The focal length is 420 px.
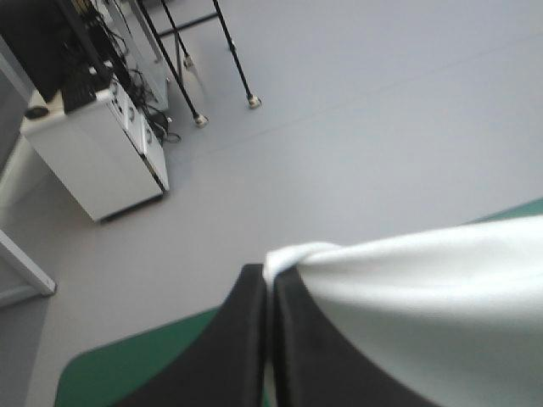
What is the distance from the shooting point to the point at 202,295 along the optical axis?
1.69 m

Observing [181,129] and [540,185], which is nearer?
[540,185]

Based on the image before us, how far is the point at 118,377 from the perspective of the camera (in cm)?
57.8

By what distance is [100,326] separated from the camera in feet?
5.67

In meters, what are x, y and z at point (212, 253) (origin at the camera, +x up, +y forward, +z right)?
(-0.313, 1.839, -0.243)

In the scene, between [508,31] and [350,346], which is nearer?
[350,346]

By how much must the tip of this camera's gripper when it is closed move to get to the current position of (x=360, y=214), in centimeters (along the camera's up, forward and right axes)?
(-10.2, 161.8, 38.0)

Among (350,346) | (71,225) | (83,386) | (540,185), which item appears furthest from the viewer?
(71,225)

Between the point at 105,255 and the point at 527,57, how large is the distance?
233.6 centimetres

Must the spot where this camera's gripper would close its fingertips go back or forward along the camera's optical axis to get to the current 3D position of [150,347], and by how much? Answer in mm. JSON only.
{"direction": "forward", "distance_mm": 479}

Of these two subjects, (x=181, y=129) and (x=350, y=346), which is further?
(x=181, y=129)

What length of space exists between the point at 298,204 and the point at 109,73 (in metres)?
1.06

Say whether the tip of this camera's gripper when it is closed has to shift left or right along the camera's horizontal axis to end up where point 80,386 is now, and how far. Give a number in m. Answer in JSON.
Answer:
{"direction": "left", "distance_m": 0.261}

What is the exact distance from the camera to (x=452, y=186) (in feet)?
5.58

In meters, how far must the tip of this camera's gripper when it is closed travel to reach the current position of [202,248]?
1.80

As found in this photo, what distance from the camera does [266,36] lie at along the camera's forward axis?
3.33 metres

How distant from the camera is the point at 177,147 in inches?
100.49

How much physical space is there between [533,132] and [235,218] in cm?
133.3

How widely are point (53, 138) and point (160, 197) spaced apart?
58.9cm

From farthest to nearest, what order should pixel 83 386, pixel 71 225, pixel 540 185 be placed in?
pixel 71 225, pixel 540 185, pixel 83 386

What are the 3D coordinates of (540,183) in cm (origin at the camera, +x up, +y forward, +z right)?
(-0.3, 158.7, 101.7)

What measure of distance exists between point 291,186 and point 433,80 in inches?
38.97

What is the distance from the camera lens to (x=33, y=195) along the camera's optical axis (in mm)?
2660

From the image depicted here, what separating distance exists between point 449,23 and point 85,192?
2350 millimetres

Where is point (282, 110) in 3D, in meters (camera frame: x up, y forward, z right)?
(0.429, 2.488, 0.089)

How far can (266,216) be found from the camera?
1900mm

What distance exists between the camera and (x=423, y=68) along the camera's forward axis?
2.36 meters
